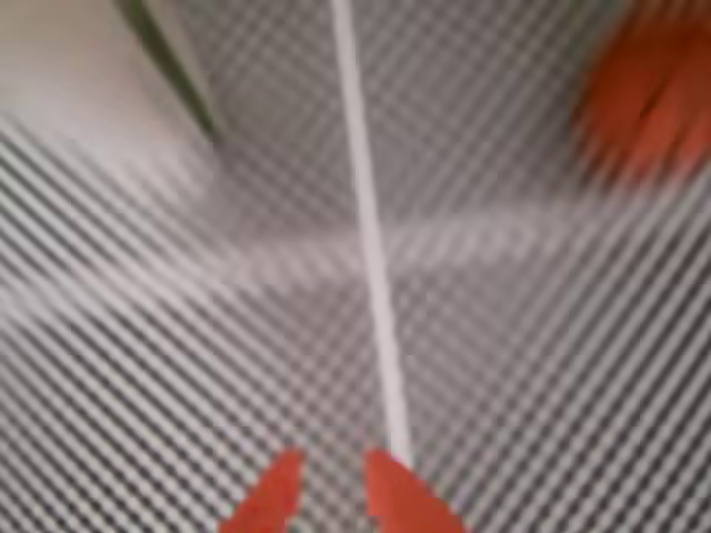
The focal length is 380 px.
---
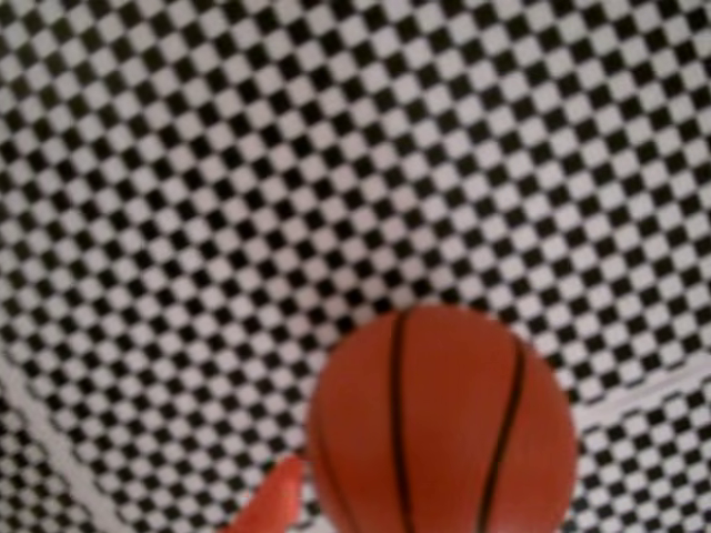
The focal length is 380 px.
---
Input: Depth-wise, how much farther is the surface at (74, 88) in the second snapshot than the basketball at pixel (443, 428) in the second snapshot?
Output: approx. 4.4 centimeters
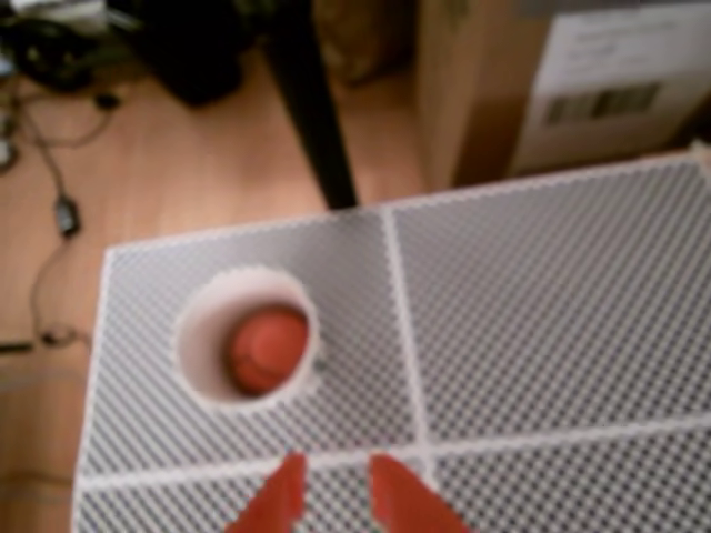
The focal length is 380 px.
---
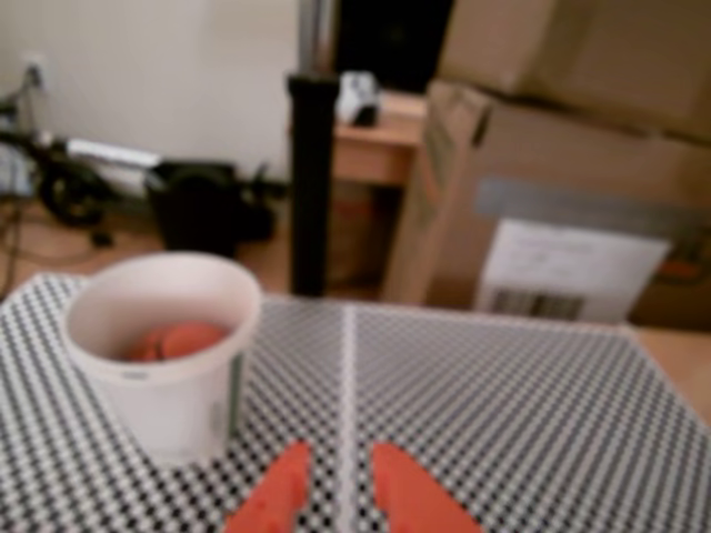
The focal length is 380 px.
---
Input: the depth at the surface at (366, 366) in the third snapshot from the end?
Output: approx. 7.9 centimeters
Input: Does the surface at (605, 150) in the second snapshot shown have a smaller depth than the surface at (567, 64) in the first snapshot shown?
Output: yep
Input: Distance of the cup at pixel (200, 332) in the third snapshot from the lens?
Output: approx. 26.1 centimeters
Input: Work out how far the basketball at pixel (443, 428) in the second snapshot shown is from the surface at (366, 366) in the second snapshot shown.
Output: approx. 1.9 centimeters
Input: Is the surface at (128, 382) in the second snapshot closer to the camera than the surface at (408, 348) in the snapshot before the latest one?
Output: yep
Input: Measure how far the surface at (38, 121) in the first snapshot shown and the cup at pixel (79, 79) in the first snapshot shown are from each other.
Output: approx. 2.4 centimeters
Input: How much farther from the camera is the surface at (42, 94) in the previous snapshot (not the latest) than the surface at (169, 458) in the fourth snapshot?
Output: 90.5 centimeters
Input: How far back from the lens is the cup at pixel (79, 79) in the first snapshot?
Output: approx. 11.2 centimeters
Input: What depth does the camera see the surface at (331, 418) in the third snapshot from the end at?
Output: approx. 7.8 centimeters
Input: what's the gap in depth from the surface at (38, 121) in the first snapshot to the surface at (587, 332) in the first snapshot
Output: approx. 6.1 centimeters
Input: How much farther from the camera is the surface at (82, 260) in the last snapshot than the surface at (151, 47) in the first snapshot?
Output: 90.1 centimeters
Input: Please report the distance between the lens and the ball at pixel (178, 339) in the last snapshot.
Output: approx. 20.1 centimeters
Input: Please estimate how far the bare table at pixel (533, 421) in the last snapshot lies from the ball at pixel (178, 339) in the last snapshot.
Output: approx. 23.8 centimeters
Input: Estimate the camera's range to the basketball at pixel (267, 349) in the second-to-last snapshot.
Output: approx. 26.2 centimeters
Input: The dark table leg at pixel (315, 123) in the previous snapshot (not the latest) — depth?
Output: approx. 26.8 centimeters
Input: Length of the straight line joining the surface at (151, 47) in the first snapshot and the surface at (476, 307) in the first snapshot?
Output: approx. 16.5 centimeters
